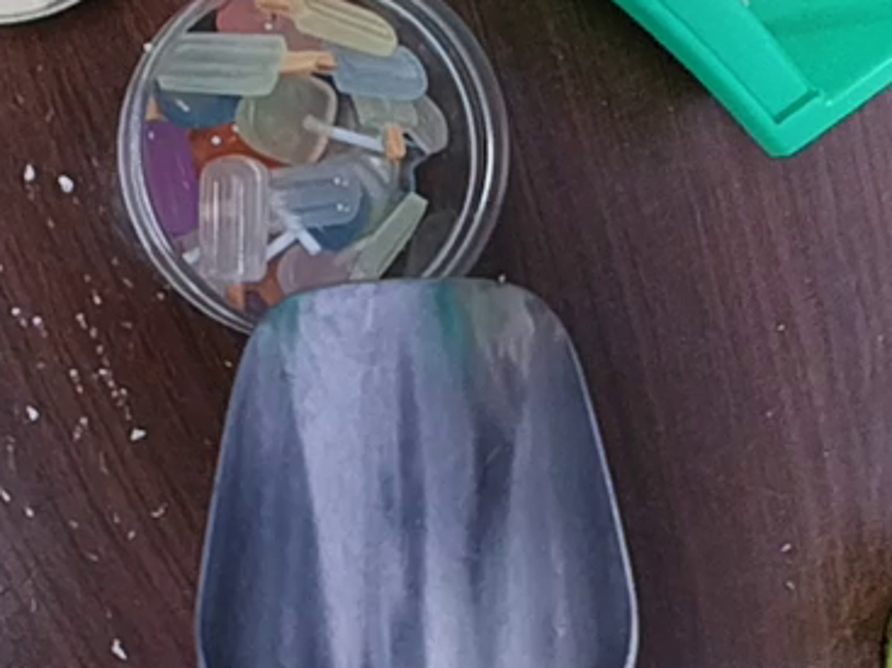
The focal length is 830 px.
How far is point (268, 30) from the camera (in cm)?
15.8
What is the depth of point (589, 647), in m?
0.099
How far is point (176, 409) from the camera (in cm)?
21.6
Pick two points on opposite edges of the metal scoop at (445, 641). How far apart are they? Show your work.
Physical size ≈ 5.6 cm
Endpoints: (199, 652), (634, 634)
Apparent size = √((634 - 199)² + (652 - 634)²) = 435 px
